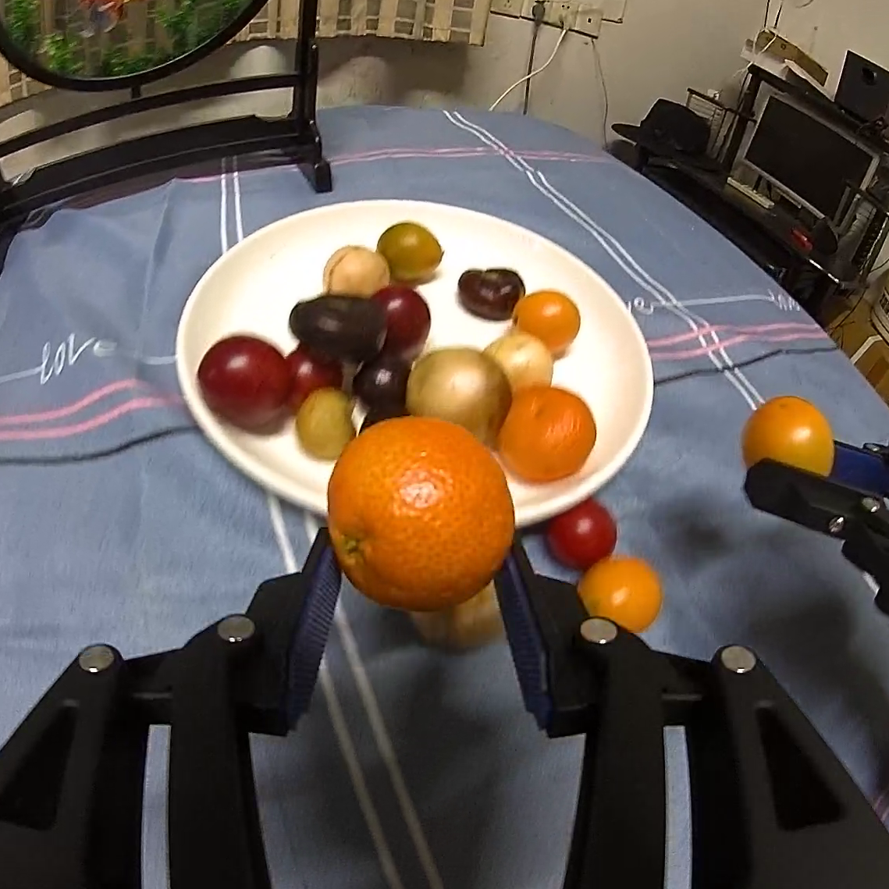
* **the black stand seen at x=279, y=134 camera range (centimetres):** 42
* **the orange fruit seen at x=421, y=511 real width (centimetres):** 4
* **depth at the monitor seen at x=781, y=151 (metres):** 0.97
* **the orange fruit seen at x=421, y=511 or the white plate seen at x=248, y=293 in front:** orange fruit
